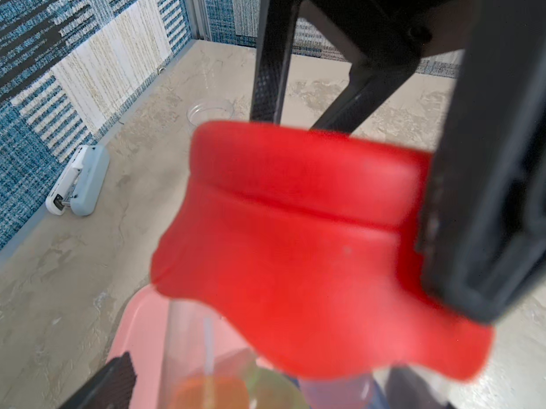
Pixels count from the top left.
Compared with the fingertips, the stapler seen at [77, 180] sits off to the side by 23.9 cm to the left.
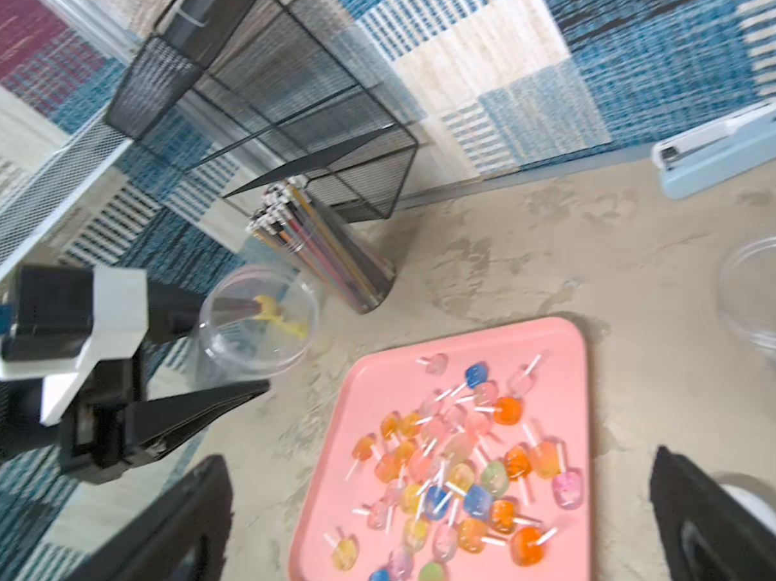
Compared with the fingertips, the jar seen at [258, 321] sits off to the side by 11.2 cm to the left.
